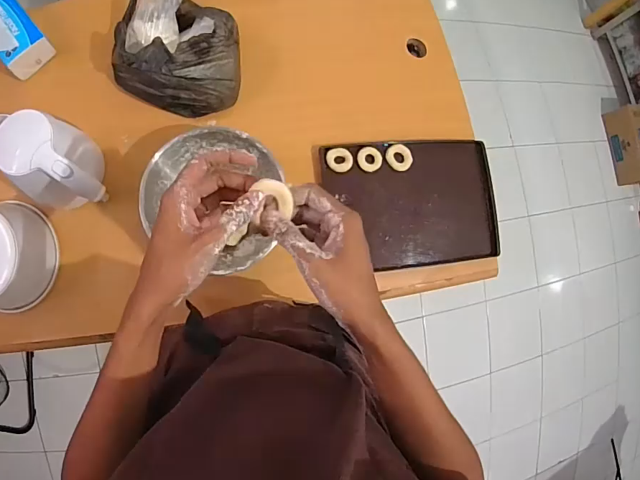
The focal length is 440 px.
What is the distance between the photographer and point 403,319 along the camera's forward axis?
1568 millimetres

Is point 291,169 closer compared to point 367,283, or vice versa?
point 367,283

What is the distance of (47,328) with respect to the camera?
2.241 feet

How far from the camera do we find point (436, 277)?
86.1 cm

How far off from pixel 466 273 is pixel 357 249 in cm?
55.1

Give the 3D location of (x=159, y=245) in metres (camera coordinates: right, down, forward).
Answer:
(-0.130, 0.004, 0.344)

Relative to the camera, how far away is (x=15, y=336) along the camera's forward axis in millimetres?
668

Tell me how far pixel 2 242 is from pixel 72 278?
0.166 meters

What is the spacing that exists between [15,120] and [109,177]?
0.245 meters

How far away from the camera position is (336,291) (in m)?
0.370

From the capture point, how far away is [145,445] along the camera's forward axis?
0.309 meters

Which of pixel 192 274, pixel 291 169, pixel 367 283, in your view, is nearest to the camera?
pixel 192 274

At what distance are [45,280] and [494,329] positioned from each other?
1589 millimetres

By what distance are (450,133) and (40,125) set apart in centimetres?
76.0

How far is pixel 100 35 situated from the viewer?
0.741 metres

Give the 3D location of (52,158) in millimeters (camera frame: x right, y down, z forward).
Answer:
(-362, -119, 522)

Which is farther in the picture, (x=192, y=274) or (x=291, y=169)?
(x=291, y=169)

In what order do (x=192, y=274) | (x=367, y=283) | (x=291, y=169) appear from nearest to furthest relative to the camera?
(x=192, y=274) < (x=367, y=283) < (x=291, y=169)

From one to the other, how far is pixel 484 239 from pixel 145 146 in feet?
2.276

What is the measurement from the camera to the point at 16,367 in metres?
1.242

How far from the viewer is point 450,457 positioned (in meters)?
0.384

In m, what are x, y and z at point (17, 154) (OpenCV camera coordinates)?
(-0.417, -0.129, 0.510)
